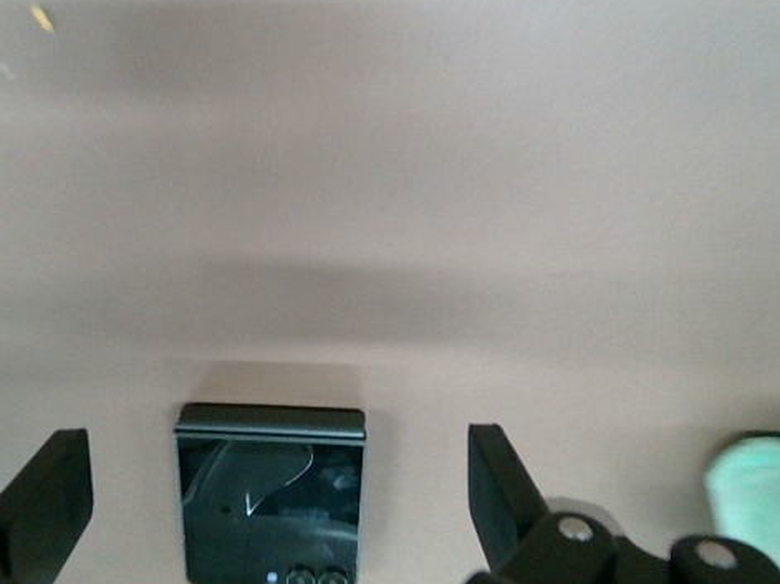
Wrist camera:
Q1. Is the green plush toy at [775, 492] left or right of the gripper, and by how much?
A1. 16.8 cm right

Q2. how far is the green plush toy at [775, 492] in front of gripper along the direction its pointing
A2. About 4.9 cm

